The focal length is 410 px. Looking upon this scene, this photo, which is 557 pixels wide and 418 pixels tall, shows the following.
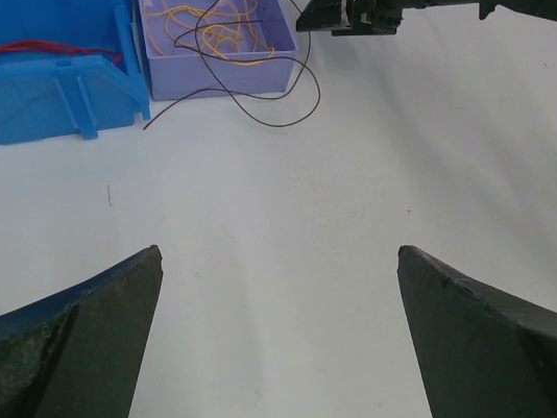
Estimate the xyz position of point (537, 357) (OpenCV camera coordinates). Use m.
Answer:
(0.044, 0.025, 0.067)

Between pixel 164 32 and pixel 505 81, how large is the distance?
1.672 feet

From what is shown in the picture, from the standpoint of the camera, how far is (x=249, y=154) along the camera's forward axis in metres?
0.475

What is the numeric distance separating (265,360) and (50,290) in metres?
0.208

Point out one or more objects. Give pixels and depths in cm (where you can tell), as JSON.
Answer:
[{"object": "lilac bin", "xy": [210, 81], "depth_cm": 47.0}, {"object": "red cable", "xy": [29, 48]}, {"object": "dark cable", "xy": [260, 119]}]

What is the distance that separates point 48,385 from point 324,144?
0.452m

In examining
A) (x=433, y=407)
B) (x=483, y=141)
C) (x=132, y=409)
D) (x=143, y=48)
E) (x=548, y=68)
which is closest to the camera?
(x=433, y=407)

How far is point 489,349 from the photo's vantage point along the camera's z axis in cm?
8.3

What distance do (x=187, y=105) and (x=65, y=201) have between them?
175 millimetres

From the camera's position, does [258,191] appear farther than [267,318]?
Yes

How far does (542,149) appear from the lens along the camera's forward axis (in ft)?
1.881

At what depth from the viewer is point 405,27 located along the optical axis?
629 mm

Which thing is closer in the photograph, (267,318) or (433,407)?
(433,407)

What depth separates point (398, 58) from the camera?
0.596 m

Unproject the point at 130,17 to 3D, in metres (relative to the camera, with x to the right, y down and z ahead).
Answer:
(-0.171, -0.222, 0.469)

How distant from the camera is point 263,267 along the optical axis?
421 mm

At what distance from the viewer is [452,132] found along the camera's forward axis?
55.3 cm

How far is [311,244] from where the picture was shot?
1.451 feet
